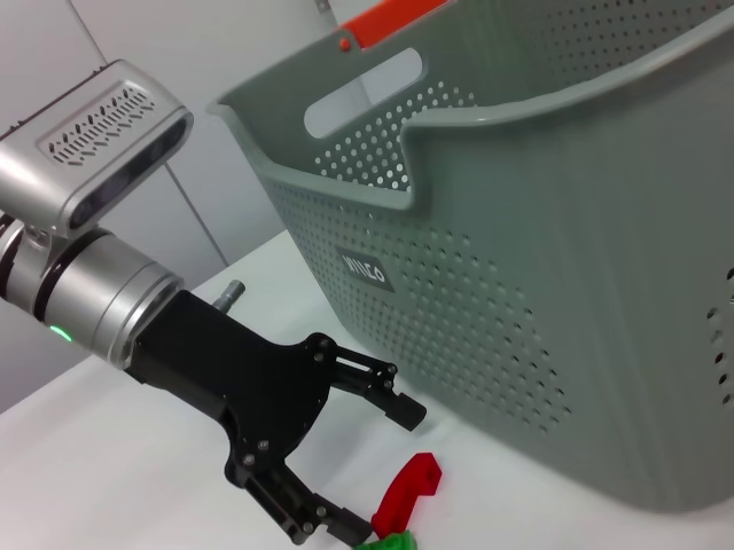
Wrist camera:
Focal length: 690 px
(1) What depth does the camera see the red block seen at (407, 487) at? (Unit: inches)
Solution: 14.4 in, roughly.
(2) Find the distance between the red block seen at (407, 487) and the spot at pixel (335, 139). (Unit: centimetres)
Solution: approx 28.0 cm
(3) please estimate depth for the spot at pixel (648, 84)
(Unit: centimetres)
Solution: Looks like 18.9 cm.
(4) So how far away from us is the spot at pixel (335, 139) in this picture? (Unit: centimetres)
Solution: Looks like 53.5 cm.
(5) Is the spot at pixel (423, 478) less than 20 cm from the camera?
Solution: No
